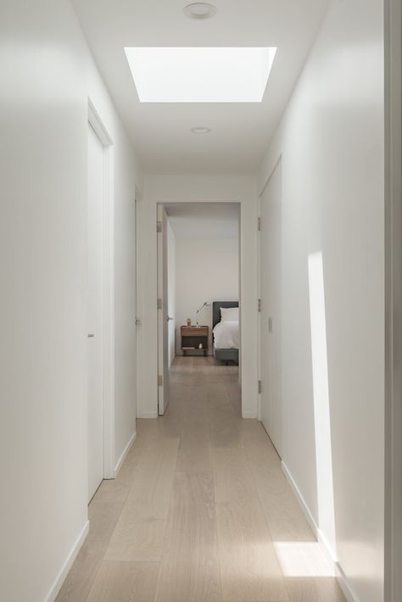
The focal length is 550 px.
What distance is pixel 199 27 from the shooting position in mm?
2525

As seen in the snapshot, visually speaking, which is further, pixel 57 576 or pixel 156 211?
pixel 156 211

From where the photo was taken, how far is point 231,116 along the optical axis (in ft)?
12.2

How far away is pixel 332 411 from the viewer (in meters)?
2.28

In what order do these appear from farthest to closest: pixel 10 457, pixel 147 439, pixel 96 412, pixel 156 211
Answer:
pixel 156 211, pixel 147 439, pixel 96 412, pixel 10 457

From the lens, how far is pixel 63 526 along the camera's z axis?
216 centimetres

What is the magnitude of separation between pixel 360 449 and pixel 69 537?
4.08ft

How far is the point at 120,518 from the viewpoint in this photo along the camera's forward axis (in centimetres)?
277

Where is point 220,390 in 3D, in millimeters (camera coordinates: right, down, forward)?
(233, 1094, 6695)

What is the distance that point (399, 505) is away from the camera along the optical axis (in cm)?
133

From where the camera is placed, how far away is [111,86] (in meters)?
3.18

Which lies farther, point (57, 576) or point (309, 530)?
point (309, 530)

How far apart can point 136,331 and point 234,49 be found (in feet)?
8.88

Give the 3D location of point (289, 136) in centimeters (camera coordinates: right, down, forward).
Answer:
(55, -101, 337)

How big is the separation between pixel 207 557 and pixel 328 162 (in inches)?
69.3

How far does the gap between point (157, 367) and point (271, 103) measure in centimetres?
280

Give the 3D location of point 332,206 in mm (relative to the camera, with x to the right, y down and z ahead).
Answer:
(542, -391, 2264)

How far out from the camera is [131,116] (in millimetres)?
3699

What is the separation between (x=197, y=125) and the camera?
3.90 metres

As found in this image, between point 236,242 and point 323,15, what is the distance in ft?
27.8

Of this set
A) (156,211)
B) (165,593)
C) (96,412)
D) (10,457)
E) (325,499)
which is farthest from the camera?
(156,211)

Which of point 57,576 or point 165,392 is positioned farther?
point 165,392

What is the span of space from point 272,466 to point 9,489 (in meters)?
2.44
